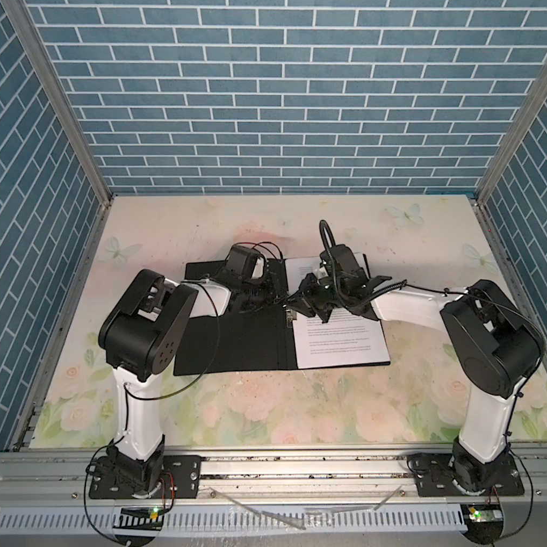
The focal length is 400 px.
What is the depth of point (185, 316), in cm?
56.2
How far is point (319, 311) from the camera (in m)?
0.862
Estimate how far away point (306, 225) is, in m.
1.169
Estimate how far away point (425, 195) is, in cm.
128.7
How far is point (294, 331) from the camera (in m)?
0.947
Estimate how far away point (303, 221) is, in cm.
118.0
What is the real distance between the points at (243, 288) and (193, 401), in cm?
26.3
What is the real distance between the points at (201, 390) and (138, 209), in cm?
60.8
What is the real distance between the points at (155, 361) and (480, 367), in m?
0.425
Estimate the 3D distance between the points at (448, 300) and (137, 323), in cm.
43.1
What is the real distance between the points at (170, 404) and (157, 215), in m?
0.565
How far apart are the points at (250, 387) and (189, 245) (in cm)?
43.8
